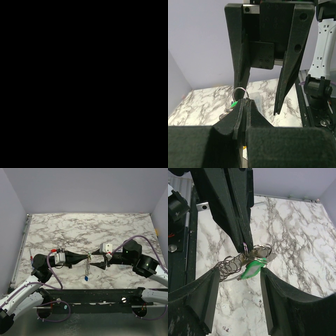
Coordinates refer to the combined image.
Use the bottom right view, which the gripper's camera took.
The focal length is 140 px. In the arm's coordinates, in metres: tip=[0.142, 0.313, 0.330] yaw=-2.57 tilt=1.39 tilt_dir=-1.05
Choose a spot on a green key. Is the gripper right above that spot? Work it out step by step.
Green key: pixel (252, 267)
Going straight down, the gripper lands at: (239, 271)
Offset right in the picture: about 0.014 m
Offset up in the picture: about 0.003 m
Picture right, in the arm's axes = (cos(yaw), sin(yaw)) = (cos(-2.57), sin(-2.57)) = (-0.841, -0.541)
Picture up, in the arm's axes = (-sin(yaw), cos(yaw)) = (0.541, -0.841)
Move = offset right * picture right + offset up * picture up = 0.014 * (-0.841, -0.541) + 0.003 * (0.541, -0.841) = (-0.010, -0.010) m
New position = tip + move = (0.142, 0.313) + (-0.010, -0.010) = (0.132, 0.303) m
Distance to move = sqrt((-0.010)^2 + (-0.010)^2) = 0.014 m
Lined up (within 0.02 m)? 0.014 < 0.02, so yes
